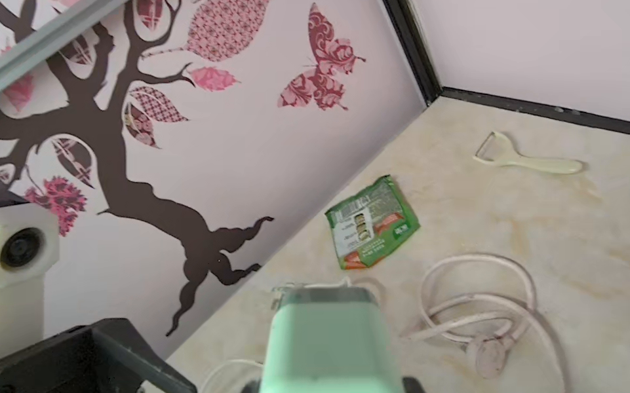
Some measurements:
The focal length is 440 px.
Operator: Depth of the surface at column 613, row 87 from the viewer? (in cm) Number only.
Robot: 57.2
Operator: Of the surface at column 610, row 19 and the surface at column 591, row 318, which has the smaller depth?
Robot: surface at column 591, row 318
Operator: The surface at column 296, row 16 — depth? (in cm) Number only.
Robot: 71.9
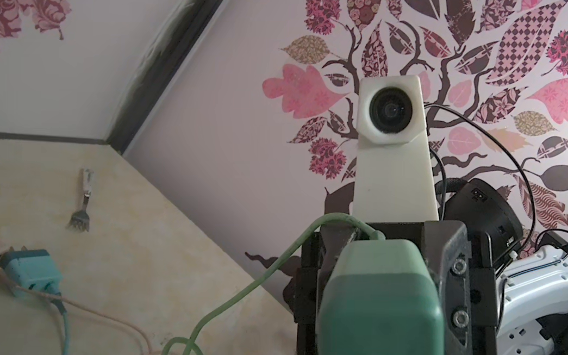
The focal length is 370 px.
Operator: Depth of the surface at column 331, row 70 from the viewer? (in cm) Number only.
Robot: 78.9
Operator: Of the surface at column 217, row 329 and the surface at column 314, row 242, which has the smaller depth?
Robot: surface at column 314, row 242
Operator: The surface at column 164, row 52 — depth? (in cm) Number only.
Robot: 90.7
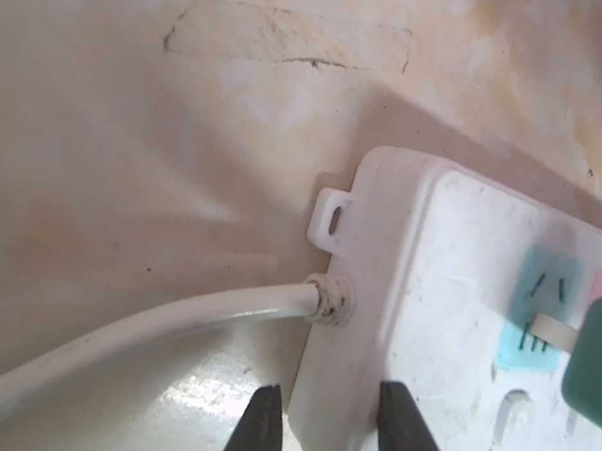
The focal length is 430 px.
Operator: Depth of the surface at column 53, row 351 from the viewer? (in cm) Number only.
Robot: 9.3
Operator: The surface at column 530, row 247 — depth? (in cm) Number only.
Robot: 11.9
